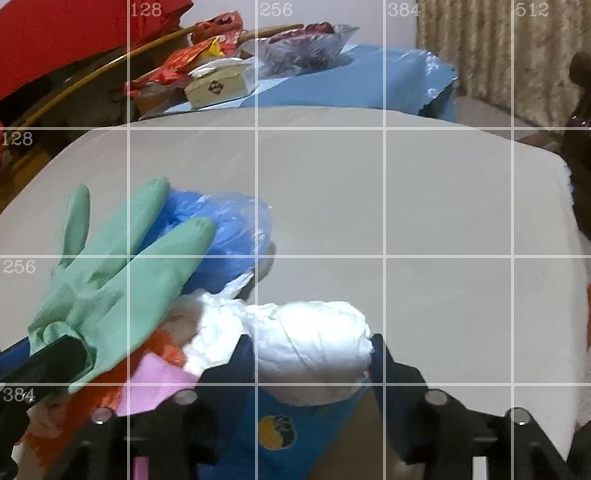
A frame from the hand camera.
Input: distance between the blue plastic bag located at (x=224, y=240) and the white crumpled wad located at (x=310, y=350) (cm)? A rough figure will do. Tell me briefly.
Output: Looks like 8 cm.
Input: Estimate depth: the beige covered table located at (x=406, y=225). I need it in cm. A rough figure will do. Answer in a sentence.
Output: Its depth is about 19 cm.
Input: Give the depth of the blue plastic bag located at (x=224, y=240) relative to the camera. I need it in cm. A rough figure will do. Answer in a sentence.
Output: That's 16 cm.
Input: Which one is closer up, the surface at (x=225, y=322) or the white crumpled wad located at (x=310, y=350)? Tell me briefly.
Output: The white crumpled wad located at (x=310, y=350).
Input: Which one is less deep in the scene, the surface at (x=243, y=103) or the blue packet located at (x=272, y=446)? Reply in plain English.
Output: The blue packet located at (x=272, y=446), by the look of it.
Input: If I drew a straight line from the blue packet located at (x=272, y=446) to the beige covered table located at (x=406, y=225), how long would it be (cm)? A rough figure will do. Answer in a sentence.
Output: It's about 16 cm.
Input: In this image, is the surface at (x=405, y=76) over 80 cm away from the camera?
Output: no
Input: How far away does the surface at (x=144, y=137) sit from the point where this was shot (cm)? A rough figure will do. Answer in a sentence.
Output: The camera is 48 cm from the surface at (x=144, y=137).
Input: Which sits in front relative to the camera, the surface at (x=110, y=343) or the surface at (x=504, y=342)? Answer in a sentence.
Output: The closer one is the surface at (x=110, y=343).
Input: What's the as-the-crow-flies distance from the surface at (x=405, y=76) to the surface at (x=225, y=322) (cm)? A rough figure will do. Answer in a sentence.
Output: My estimate is 58 cm.
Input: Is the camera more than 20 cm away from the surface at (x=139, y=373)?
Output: no
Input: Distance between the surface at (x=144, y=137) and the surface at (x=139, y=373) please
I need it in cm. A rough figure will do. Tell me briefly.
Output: Straight line: 50 cm.
